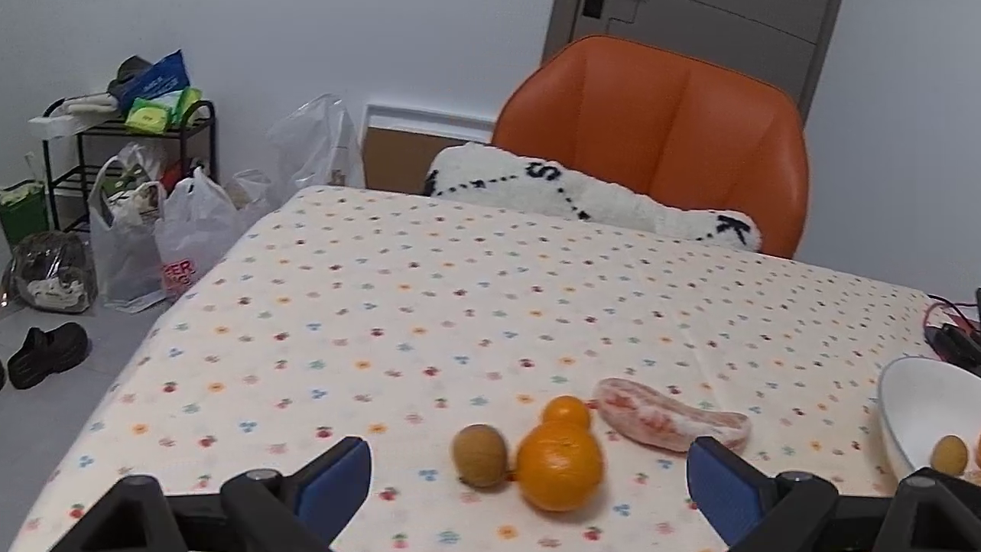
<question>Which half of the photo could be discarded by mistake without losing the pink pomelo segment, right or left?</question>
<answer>Left.</answer>
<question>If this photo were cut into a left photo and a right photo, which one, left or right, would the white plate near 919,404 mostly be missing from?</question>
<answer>Left.</answer>
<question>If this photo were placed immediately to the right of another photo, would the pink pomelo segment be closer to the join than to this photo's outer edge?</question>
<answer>No.</answer>
